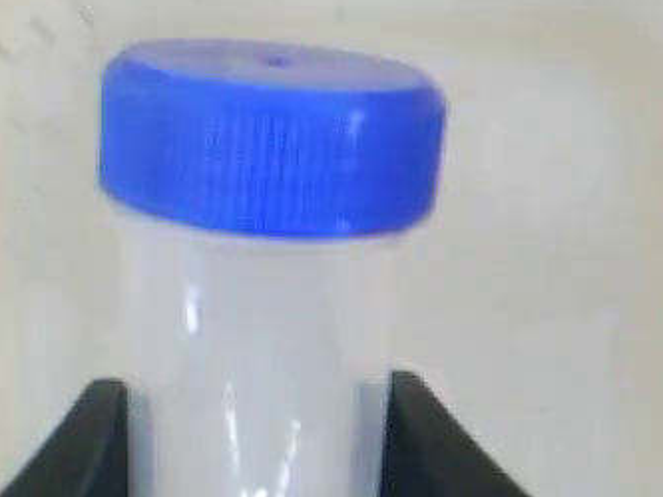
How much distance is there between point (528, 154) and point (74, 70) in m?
0.087

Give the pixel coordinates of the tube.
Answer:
(257, 430)

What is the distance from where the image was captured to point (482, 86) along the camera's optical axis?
178mm

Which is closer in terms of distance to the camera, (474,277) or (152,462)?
(152,462)

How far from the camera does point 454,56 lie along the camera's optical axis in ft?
0.581

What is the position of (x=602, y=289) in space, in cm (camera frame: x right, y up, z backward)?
(4.9, -0.7, -18.4)

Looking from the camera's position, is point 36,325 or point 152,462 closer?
point 152,462

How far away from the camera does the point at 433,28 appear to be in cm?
17.6

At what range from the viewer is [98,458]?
9.4 centimetres

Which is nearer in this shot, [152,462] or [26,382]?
[152,462]

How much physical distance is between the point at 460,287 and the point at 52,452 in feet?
0.350

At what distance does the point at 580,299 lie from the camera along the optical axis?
0.608ft

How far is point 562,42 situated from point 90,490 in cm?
12.1

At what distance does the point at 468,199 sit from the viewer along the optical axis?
0.603ft

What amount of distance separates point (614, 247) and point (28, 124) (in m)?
0.113

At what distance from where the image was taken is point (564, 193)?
0.181 meters

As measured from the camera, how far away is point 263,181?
0.292 feet

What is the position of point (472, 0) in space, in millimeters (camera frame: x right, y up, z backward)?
(25, 44, -174)
